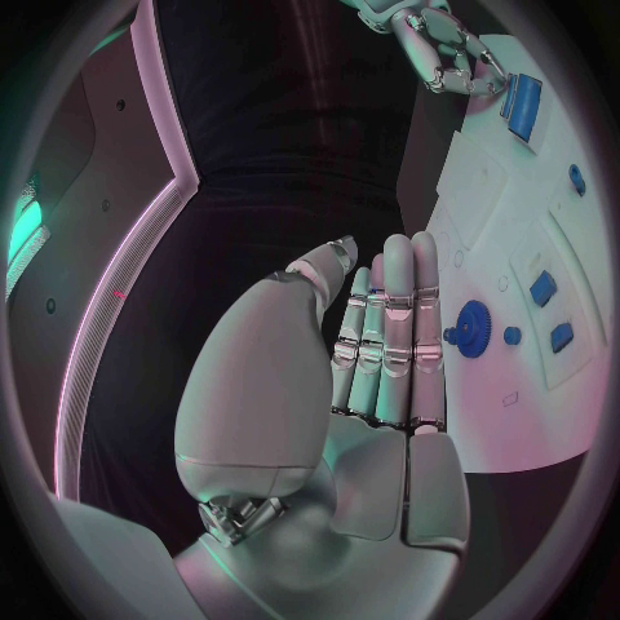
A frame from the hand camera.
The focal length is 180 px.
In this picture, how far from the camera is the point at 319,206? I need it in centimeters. 97.6 centimeters.
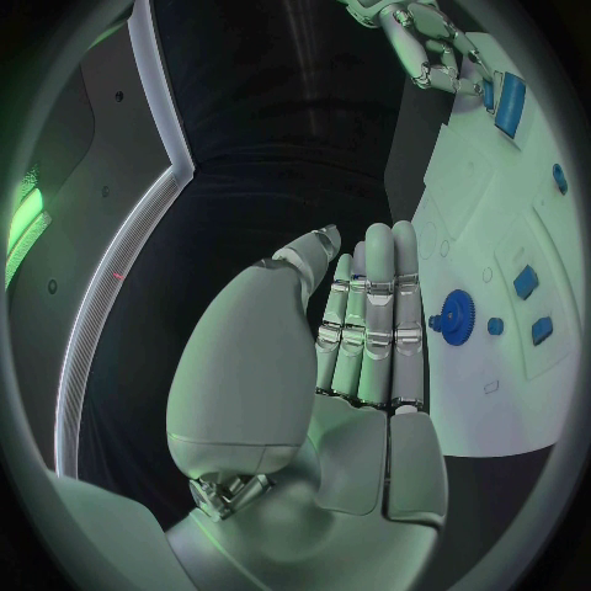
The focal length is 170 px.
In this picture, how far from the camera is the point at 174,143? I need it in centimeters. 113.5 centimeters.
